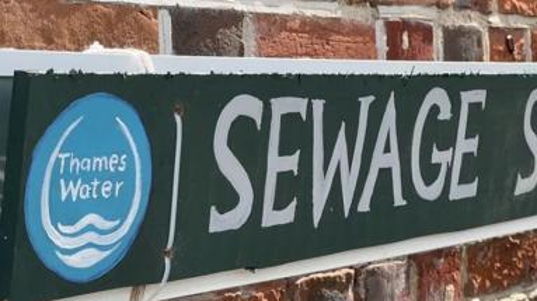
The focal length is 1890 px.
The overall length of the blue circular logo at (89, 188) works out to 0.14 meters.
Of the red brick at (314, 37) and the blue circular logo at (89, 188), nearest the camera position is the blue circular logo.
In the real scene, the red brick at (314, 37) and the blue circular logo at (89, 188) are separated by 0.48 meters, point to point.
